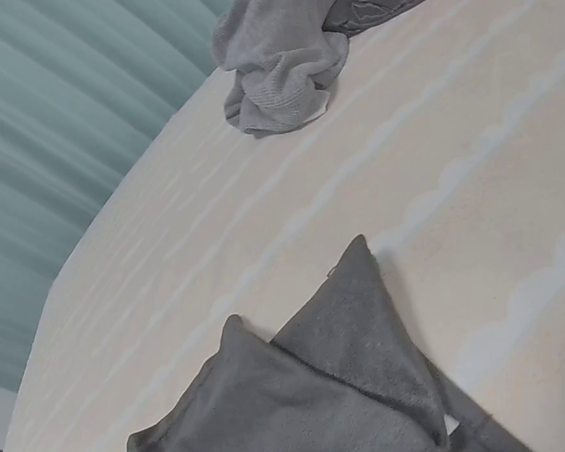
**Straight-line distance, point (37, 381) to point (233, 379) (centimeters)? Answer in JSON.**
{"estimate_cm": 75.7}

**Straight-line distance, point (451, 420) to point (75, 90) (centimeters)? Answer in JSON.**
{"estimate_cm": 168.6}

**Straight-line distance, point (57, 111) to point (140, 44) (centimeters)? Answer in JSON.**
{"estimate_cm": 45.4}

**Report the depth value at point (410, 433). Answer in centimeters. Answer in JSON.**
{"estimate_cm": 9.6}

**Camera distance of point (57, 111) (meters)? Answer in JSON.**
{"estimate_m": 1.327}

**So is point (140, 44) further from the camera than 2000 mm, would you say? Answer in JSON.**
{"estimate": false}

